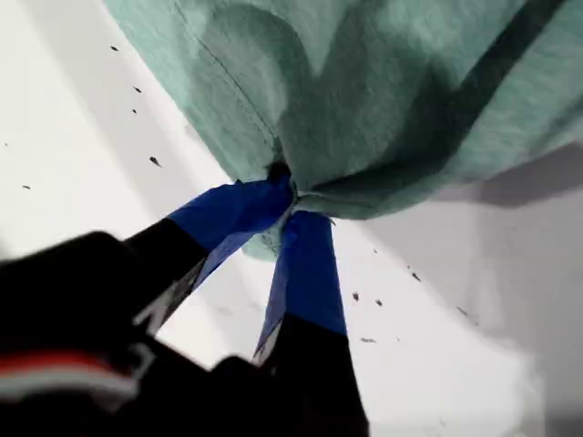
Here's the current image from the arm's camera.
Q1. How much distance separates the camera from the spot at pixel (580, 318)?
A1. 5.3 inches

